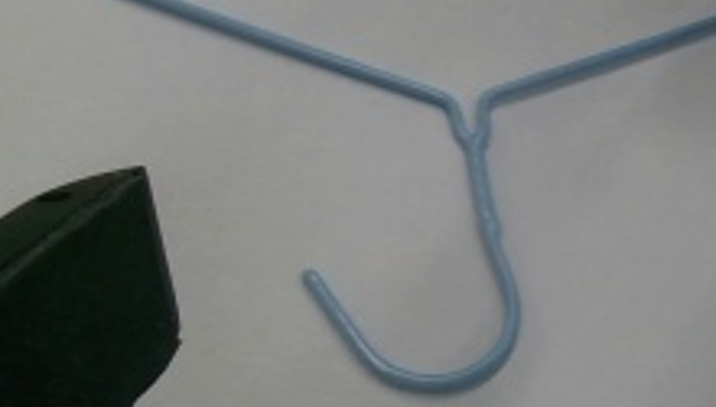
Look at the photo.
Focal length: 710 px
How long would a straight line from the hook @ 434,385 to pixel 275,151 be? 9.0 cm
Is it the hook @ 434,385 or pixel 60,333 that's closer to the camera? pixel 60,333
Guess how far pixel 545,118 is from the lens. 23.8 cm
